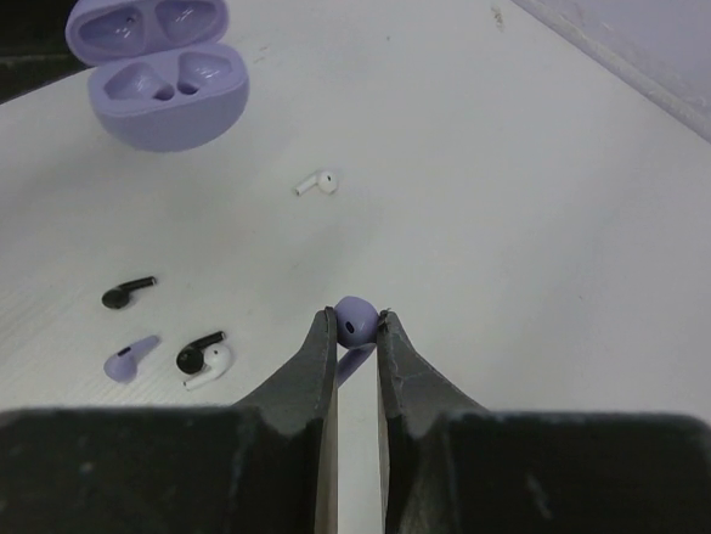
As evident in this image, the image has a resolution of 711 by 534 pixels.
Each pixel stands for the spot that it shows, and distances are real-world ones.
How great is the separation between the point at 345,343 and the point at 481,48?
0.395m

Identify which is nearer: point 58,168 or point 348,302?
point 348,302

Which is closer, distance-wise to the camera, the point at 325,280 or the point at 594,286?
the point at 325,280

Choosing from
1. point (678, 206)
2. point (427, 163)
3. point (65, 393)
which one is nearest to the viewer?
point (65, 393)

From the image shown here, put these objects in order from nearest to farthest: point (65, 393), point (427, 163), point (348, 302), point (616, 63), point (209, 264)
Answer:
1. point (348, 302)
2. point (65, 393)
3. point (209, 264)
4. point (427, 163)
5. point (616, 63)

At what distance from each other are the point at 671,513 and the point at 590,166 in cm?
44.0

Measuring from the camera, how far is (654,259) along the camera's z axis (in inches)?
15.23

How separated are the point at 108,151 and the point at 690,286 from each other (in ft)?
1.520

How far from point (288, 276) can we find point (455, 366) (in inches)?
5.03

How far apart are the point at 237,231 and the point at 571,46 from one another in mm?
388

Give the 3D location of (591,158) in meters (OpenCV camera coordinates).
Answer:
(0.211, -0.097, 0.417)

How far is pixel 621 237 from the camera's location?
15.30 inches

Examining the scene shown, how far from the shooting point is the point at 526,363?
330 millimetres

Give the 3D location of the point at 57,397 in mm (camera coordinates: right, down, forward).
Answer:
(-168, 74, 270)

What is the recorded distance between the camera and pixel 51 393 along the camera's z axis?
0.269 meters

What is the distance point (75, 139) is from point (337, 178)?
7.25 inches

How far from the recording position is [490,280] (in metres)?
0.350

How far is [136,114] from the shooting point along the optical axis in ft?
0.466

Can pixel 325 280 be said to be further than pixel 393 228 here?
No

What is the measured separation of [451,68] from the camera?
0.427 metres

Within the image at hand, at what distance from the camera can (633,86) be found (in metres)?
0.463

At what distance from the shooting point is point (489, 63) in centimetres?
43.9

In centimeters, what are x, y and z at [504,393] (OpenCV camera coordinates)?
(10.1, 8.6, 31.8)
